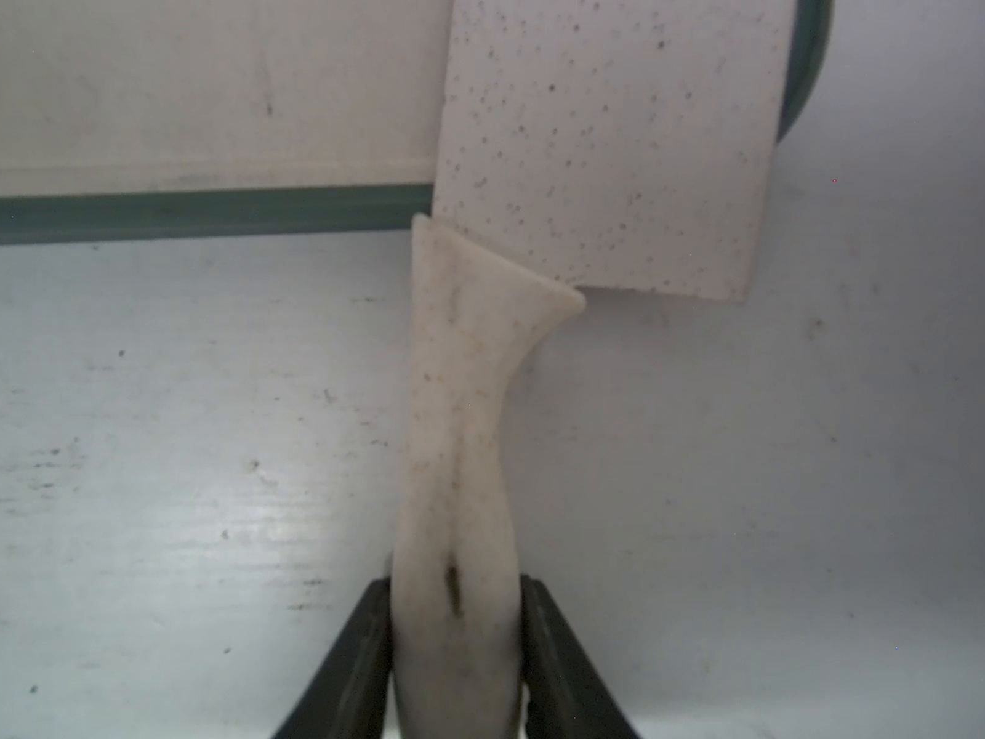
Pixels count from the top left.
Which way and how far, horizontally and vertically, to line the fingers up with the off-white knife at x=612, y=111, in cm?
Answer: 3.2 cm to the right / 9.4 cm up
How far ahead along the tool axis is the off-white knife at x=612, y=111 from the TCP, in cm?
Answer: 3.1 cm
